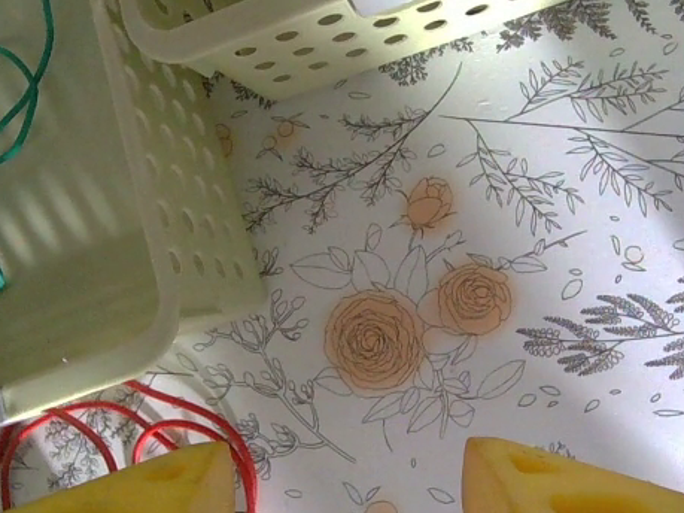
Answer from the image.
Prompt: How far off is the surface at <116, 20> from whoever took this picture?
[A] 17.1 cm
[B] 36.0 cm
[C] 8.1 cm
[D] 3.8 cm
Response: [A]

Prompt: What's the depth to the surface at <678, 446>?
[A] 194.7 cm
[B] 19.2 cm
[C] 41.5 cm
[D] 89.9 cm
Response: [B]

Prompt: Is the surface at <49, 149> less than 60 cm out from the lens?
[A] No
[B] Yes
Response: [B]

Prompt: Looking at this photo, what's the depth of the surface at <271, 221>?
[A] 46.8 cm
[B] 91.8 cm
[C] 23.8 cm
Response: [C]

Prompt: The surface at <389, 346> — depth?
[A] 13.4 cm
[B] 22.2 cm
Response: [B]

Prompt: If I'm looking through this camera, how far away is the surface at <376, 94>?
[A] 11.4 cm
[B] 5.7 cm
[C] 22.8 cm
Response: [C]

